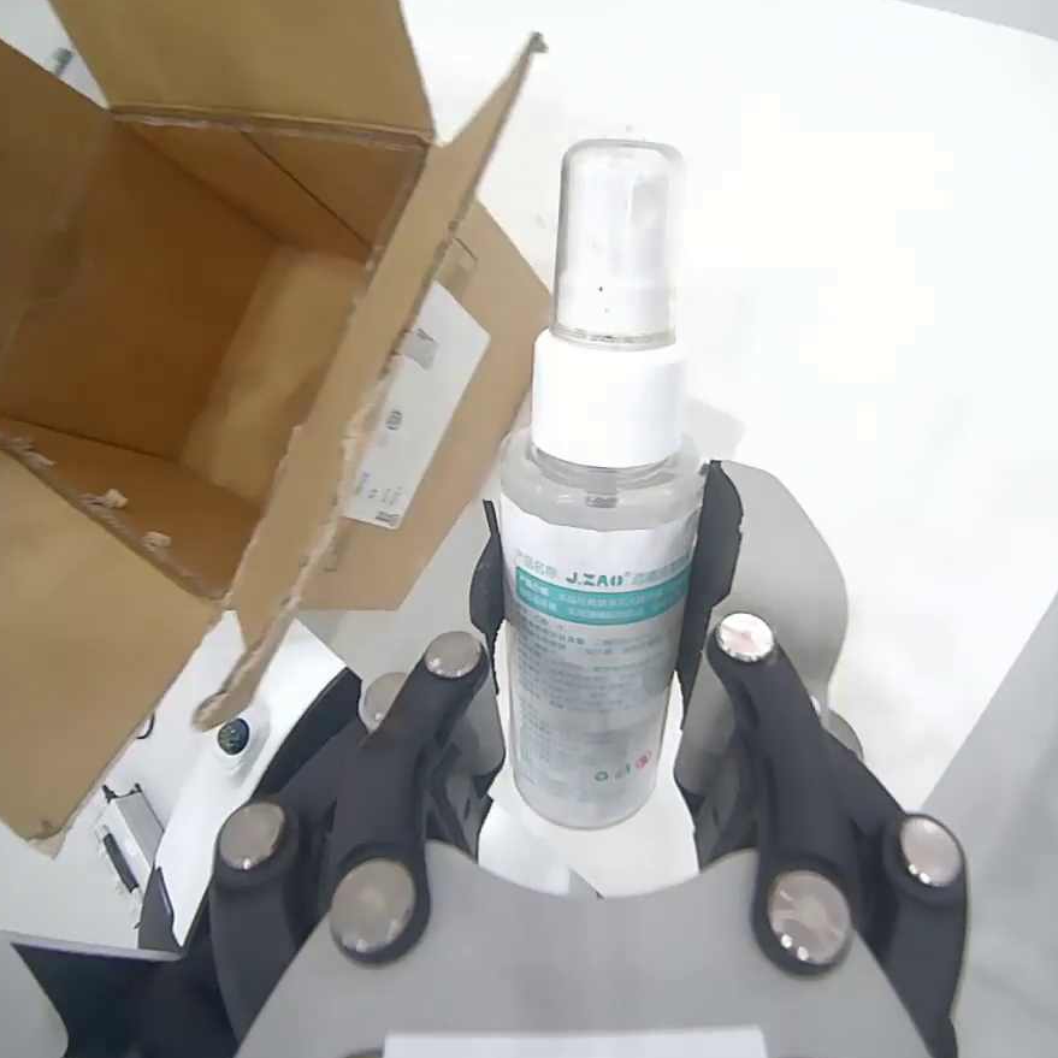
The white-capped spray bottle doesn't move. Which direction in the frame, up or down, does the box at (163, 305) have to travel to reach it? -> down
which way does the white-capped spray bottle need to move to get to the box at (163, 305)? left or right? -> left
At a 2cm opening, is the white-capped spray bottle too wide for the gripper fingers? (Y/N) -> Y
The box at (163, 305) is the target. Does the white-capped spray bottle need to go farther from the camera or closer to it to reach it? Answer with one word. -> farther
